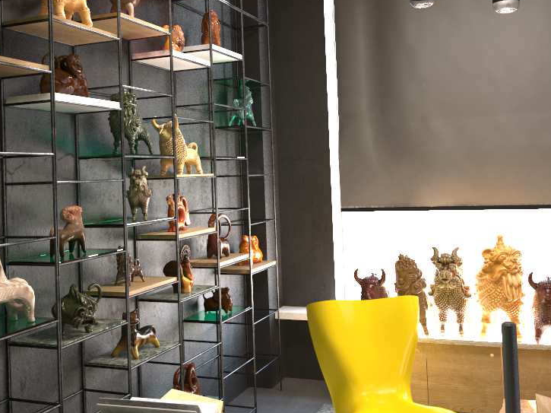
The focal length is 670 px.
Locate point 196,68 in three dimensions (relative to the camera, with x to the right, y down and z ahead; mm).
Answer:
(-489, -855, 4094)

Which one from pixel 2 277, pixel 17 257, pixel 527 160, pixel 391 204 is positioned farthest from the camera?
pixel 391 204

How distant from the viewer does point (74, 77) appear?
116 inches

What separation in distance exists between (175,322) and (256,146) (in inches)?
61.3

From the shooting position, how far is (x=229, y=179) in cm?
494

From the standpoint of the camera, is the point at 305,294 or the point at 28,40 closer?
the point at 28,40

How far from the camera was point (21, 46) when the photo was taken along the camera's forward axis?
291 cm

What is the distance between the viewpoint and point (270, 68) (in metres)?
5.26

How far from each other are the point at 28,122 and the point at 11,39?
1.21ft

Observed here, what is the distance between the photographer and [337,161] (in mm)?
5418

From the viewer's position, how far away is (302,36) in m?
5.24

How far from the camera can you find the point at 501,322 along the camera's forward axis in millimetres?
4669

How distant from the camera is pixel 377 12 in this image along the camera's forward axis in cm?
501

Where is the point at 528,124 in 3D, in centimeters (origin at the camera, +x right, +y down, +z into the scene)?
(176, -57, 470)

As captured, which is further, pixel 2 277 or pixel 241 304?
pixel 241 304

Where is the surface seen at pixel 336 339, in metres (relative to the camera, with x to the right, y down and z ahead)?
(0.33, 0.73, 3.77)

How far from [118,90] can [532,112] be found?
2.85m

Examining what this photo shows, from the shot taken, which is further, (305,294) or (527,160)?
(305,294)

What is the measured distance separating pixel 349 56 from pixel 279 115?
72cm

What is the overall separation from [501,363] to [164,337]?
2071 mm

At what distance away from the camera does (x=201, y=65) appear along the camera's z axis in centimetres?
402

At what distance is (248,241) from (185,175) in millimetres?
976

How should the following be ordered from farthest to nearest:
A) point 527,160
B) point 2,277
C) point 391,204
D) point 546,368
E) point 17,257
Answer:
point 391,204 > point 527,160 > point 546,368 > point 17,257 > point 2,277
